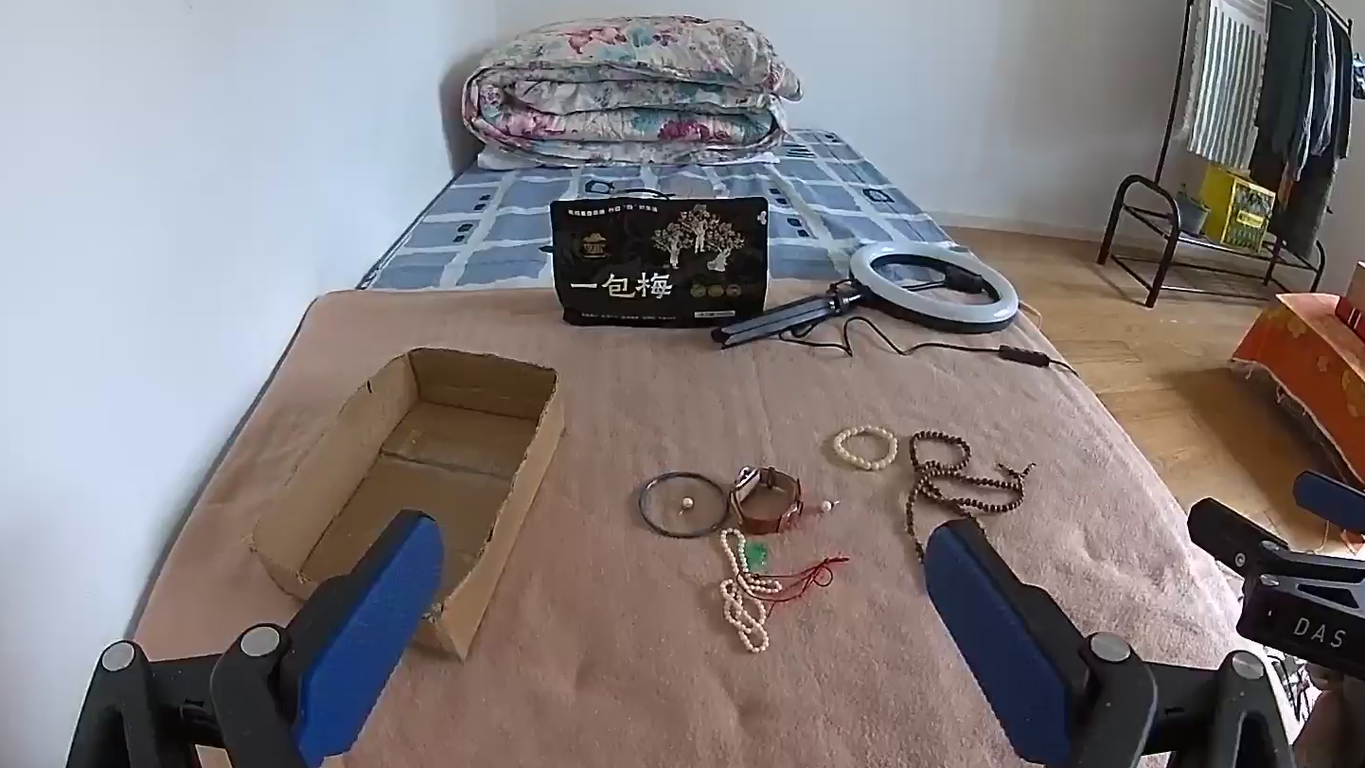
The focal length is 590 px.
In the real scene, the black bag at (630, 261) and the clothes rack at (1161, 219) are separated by two thousand fifteen millimetres, point to point.
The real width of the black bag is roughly one hundred forty-two millimetres.
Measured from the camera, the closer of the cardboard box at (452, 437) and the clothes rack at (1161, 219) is the cardboard box.
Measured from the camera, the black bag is six hundred thirty-three millimetres away.
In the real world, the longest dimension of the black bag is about two hundred thirty-five millimetres.
